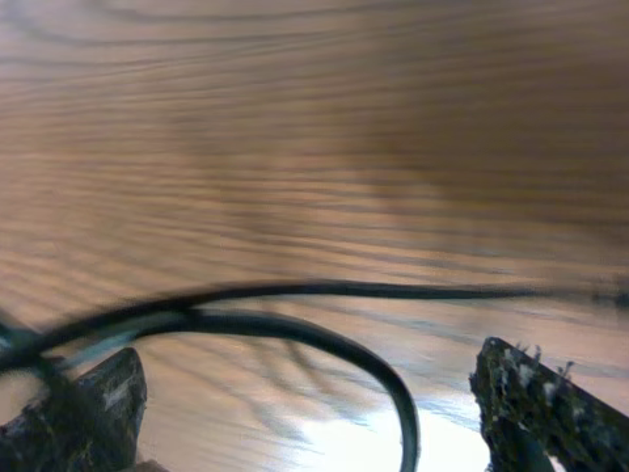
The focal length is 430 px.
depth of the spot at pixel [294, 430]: 0.195 meters.
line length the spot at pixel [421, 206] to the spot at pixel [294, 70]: 0.093 meters.
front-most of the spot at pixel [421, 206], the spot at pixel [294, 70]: The spot at pixel [421, 206].
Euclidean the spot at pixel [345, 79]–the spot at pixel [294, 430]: 0.164 meters.
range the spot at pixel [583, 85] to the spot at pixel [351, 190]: 0.096 meters.
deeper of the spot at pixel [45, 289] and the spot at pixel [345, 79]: The spot at pixel [45, 289].
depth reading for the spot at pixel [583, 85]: 0.159 meters.
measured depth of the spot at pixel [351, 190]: 0.193 meters.
